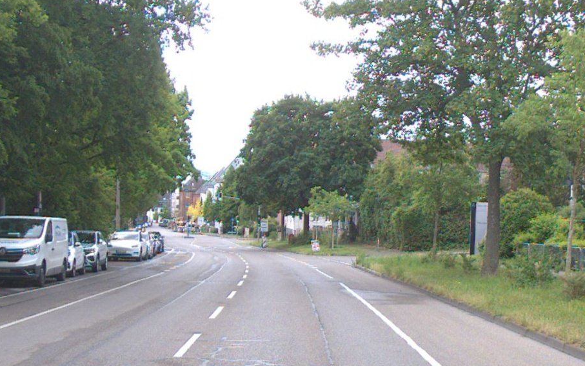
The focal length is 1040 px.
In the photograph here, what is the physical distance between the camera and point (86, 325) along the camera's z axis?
17855mm

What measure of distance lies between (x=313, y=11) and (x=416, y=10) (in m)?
3.51

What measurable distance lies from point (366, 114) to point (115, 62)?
1518 centimetres

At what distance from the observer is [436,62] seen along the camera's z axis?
28.3 meters

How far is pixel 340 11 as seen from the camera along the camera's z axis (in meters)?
30.9

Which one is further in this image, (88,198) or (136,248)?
(88,198)

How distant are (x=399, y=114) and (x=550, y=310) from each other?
46.5ft

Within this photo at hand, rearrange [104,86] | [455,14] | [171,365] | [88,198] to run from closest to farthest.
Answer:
[171,365] < [455,14] < [104,86] < [88,198]

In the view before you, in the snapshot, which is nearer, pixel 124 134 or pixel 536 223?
pixel 536 223

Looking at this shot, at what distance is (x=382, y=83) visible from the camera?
3373 cm

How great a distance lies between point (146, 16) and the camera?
137 feet

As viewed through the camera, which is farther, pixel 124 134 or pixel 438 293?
pixel 124 134

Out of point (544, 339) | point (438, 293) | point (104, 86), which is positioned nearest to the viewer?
point (544, 339)

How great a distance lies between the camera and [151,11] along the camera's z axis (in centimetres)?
4494

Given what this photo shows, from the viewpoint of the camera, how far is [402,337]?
52.5 feet

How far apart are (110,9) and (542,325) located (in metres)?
31.2

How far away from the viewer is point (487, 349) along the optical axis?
1456cm

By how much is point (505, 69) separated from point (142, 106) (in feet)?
65.0

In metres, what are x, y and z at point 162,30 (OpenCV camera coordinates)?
(-5.27, -5.87, 42.67)

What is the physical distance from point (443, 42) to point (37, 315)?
47.6 feet

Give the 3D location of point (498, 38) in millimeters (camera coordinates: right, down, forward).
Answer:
(5646, -3769, 28534)

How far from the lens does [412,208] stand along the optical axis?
7605 centimetres

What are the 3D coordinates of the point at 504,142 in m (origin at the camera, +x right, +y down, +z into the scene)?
(5.40, -0.96, 26.38)
